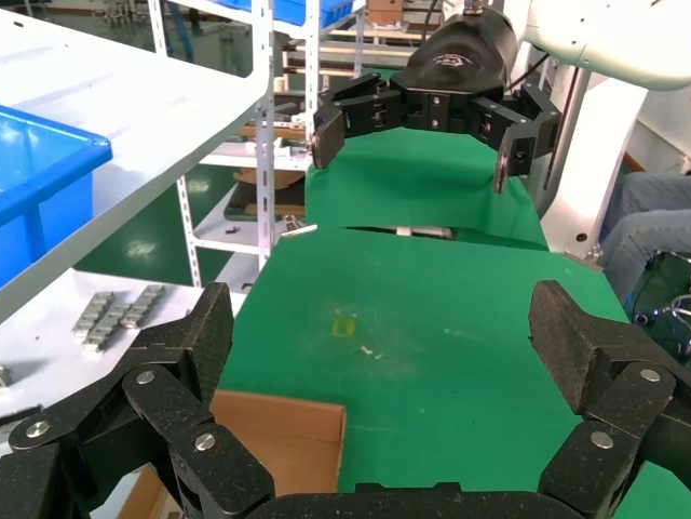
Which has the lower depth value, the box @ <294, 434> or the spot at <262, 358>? The box @ <294, 434> sits closer.
